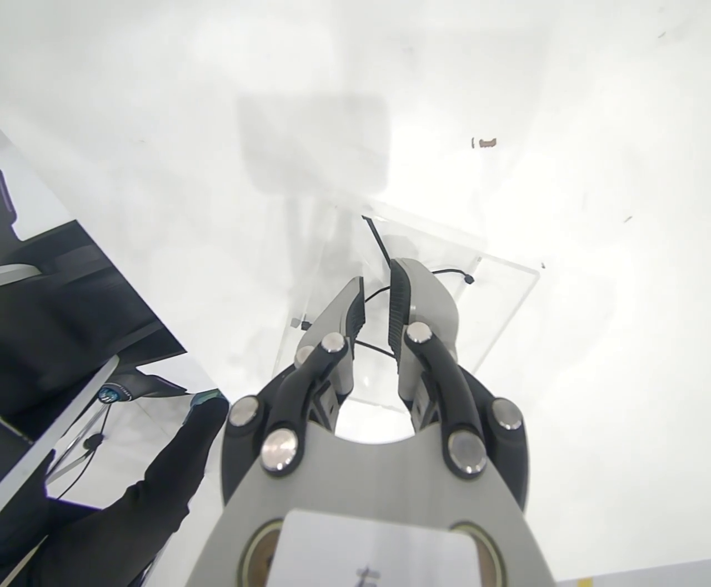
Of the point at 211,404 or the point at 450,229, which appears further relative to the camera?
the point at 211,404

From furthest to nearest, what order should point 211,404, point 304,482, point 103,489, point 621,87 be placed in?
point 103,489
point 211,404
point 621,87
point 304,482

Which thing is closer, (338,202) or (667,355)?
(338,202)

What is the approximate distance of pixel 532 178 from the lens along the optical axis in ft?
0.407

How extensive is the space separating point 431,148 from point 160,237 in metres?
0.152

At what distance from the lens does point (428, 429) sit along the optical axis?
0.206ft

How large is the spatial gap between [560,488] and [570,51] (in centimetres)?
33.1

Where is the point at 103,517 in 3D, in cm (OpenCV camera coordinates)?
(-61.6, 54.5, 54.7)

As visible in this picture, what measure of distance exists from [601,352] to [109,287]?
2.277 feet

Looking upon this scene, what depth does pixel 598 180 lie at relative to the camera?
0.124m

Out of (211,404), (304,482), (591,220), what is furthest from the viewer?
(211,404)

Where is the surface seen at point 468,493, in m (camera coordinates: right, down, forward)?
(0.019, 0.046, 0.052)

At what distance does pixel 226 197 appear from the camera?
12.8cm

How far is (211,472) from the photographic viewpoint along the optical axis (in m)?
1.256

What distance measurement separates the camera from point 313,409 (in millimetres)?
70

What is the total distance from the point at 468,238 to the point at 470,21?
0.299 feet

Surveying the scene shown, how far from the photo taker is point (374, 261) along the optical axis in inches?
5.61

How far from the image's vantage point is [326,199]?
0.129 metres

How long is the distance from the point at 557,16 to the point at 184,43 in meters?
0.154

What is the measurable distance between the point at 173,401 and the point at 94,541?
641 millimetres

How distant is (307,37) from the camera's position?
0.337 feet

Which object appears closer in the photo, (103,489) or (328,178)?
(328,178)

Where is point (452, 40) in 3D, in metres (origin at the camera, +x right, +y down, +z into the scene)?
(0.032, -0.097, 0.103)
